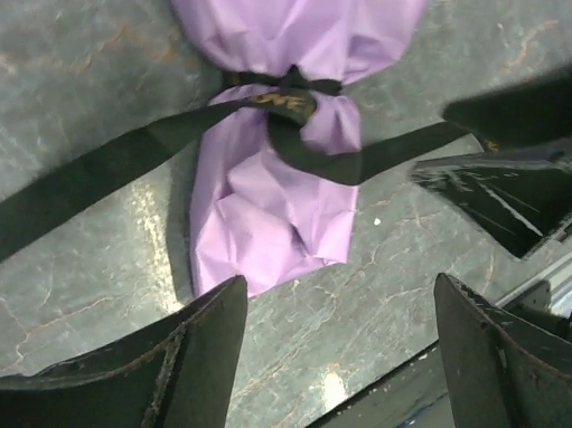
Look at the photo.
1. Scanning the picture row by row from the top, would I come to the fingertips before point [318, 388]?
Yes
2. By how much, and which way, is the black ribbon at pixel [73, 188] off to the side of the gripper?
Left 14.6 centimetres
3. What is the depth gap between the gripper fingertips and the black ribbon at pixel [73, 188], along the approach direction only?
Roughly 8.8 centimetres
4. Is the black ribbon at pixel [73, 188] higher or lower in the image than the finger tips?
Higher
